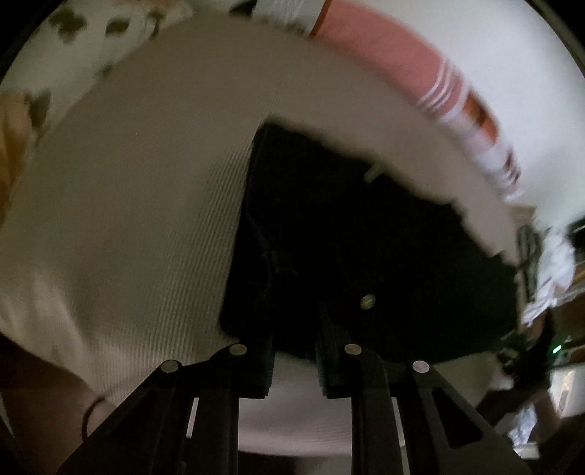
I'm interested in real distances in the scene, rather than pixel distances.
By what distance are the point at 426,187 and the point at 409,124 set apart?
0.499 feet

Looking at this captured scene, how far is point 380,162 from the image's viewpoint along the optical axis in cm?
26.3

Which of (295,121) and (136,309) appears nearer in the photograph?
(136,309)

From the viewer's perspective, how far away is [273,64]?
247 millimetres

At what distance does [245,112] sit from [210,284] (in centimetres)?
17.8

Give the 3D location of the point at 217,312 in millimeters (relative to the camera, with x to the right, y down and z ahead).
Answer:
(-55, 48, 151)

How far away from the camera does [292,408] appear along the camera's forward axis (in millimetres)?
149

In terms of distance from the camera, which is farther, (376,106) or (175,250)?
(376,106)

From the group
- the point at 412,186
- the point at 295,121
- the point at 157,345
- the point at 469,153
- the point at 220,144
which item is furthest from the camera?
the point at 469,153

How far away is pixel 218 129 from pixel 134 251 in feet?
0.446

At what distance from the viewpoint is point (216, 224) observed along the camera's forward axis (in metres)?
0.167

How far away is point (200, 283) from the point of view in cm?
15.2

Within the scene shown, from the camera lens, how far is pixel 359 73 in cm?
33.7

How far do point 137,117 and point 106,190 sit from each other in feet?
0.285

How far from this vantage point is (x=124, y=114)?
0.498 ft

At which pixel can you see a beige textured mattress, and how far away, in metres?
[128,219], 0.140 metres

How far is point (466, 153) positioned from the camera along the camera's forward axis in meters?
0.469

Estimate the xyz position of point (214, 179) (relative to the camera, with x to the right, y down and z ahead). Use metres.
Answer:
(-0.067, -0.056, 0.175)
